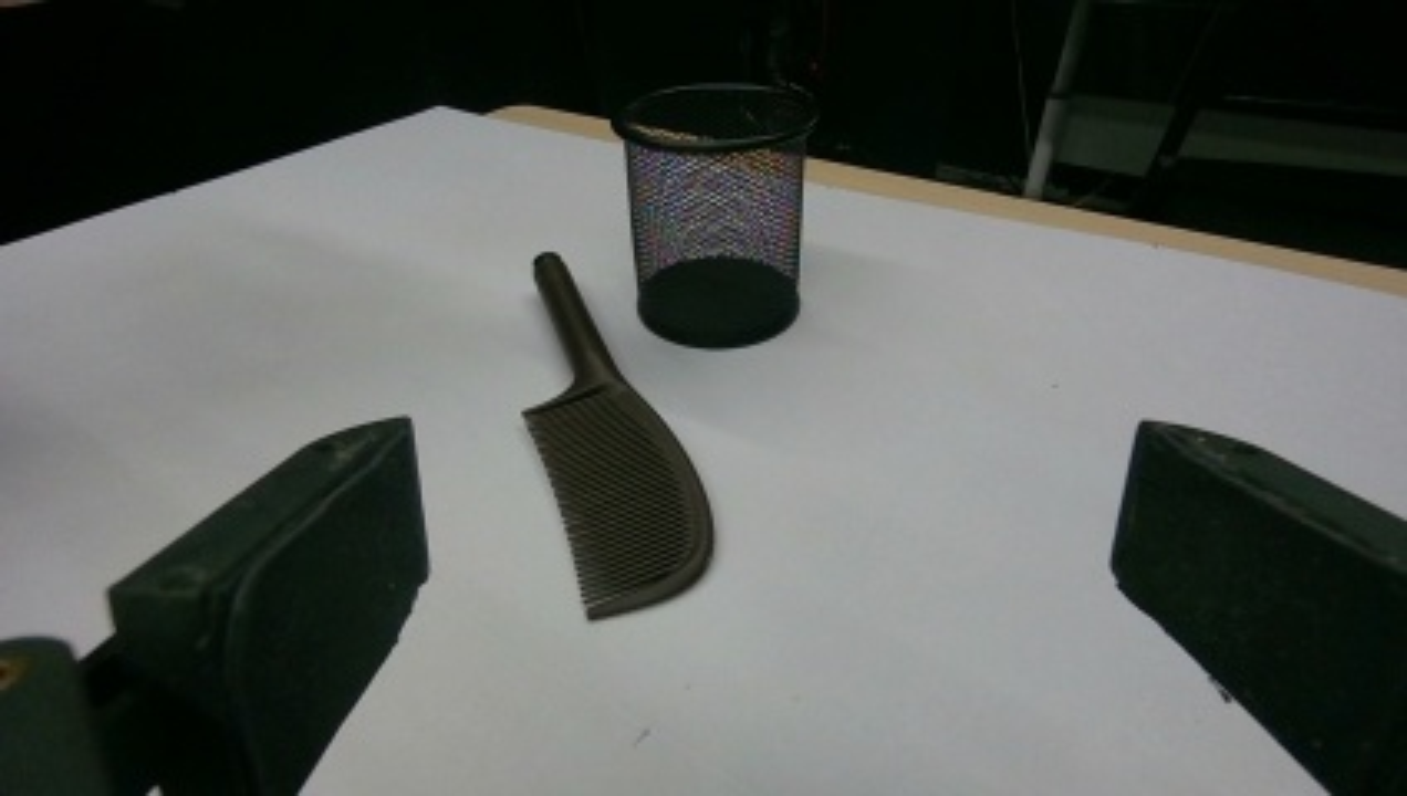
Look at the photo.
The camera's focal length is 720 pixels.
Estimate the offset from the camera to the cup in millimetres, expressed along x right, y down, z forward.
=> 18, -84, 295
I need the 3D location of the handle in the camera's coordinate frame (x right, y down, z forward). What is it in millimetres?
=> -47, -13, 311
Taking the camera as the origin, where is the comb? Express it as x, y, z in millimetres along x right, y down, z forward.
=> -25, 38, 258
